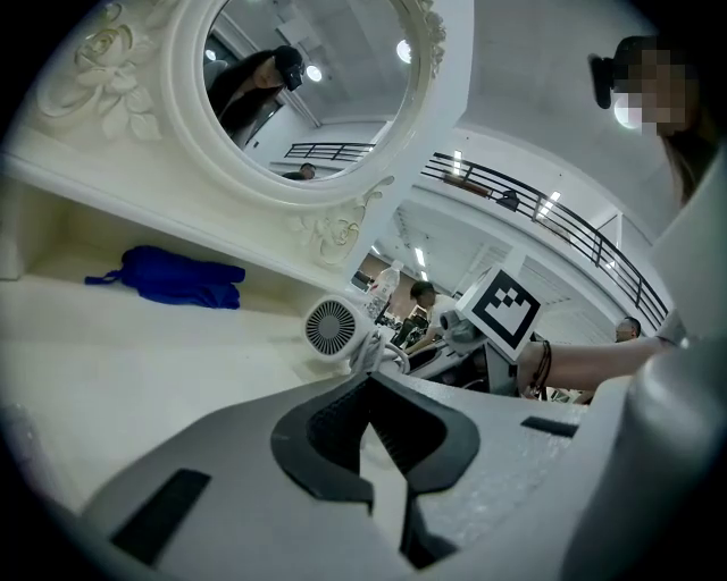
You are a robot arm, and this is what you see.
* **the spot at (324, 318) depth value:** 17.7 cm
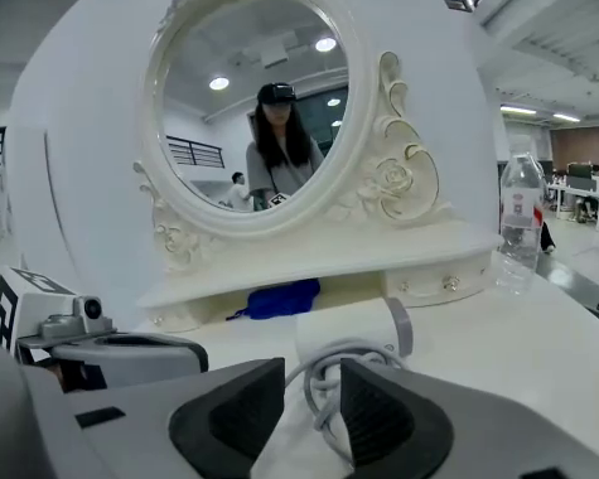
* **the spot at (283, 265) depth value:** 33.4 cm
